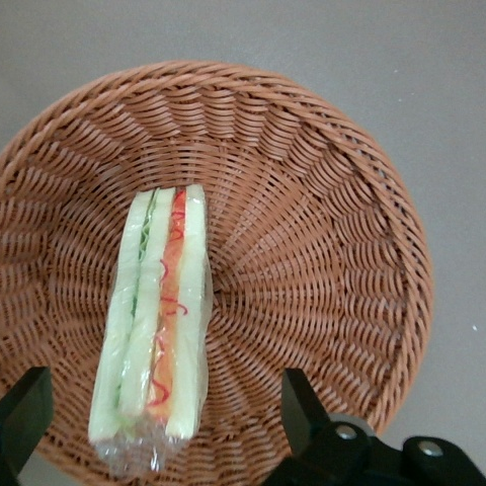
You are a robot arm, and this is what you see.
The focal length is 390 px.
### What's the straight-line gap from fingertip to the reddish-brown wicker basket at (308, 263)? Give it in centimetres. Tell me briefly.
The fingertips are 14.7 centimetres from the reddish-brown wicker basket.

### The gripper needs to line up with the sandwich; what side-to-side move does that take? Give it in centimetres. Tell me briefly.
Maybe 0.8 centimetres left.

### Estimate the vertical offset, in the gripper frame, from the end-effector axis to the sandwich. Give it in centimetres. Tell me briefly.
Approximately 0.6 centimetres up.

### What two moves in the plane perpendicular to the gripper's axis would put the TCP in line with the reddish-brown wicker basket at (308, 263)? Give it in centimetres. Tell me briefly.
It's 8.9 centimetres right and 2.3 centimetres up.

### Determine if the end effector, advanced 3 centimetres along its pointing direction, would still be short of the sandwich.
yes

